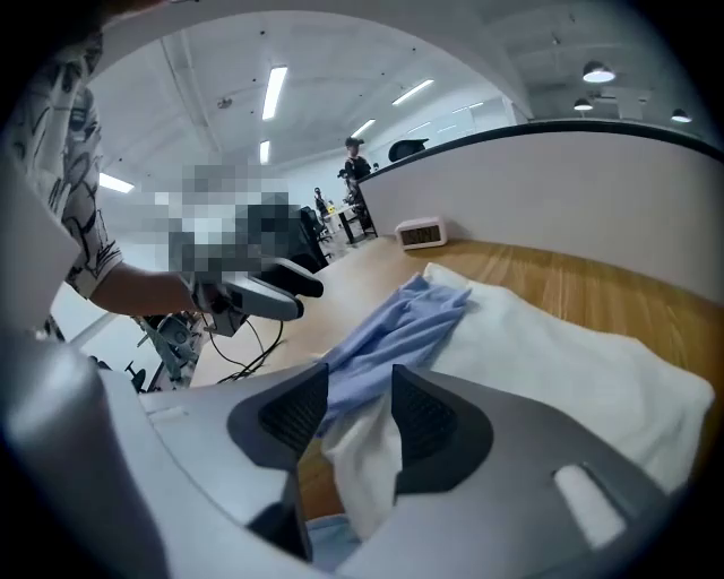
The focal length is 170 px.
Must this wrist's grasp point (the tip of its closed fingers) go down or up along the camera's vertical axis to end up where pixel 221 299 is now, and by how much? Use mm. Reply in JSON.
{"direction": "up", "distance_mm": 33}

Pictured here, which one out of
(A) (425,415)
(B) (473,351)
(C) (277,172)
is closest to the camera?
(A) (425,415)

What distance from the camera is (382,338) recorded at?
0.690 ft

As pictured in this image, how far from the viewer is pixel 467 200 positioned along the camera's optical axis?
351mm

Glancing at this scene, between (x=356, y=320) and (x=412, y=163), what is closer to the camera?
(x=356, y=320)

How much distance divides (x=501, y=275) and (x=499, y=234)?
14.1 cm

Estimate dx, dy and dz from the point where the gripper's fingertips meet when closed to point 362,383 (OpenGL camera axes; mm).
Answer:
(7, -50, -52)

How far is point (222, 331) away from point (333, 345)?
0.167m

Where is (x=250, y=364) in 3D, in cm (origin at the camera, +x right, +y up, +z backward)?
(-22.3, -16.4, -28.6)

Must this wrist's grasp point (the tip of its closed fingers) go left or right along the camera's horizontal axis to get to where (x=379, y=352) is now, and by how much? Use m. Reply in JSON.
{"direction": "right", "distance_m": 0.027}

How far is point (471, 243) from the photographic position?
1.270 ft

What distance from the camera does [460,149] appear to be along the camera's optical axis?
0.290 meters

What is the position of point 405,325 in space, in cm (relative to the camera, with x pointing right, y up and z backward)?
(5.9, -5.9, -22.7)

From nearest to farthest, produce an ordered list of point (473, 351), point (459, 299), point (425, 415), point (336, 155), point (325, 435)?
point (425, 415) < point (325, 435) < point (473, 351) < point (459, 299) < point (336, 155)

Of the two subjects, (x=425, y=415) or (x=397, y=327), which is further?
(x=397, y=327)

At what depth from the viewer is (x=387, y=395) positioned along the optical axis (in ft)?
0.480

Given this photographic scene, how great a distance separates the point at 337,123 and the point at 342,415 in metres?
6.153

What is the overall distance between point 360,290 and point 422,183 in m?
0.340

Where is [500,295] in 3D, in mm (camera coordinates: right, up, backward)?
(191, -19, -199)

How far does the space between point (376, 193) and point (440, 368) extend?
605mm

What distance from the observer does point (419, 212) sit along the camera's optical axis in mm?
491

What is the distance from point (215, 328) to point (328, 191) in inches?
209.89

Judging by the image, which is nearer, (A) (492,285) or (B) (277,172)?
(A) (492,285)

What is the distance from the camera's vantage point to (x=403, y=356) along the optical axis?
179 mm

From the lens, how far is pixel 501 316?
17.5 cm

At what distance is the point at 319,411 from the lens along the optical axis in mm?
86

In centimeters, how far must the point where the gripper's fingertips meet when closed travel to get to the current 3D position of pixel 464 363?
12.6
